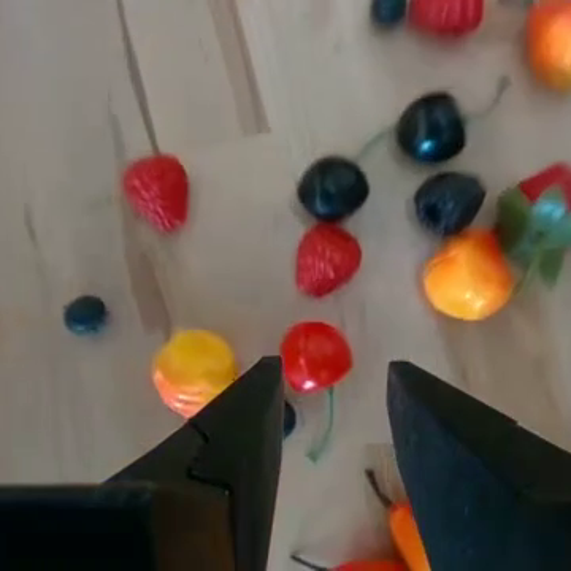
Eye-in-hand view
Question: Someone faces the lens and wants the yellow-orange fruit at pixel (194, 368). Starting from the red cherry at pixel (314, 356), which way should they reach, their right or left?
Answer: right

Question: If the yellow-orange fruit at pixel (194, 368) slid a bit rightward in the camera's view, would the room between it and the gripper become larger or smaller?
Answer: smaller

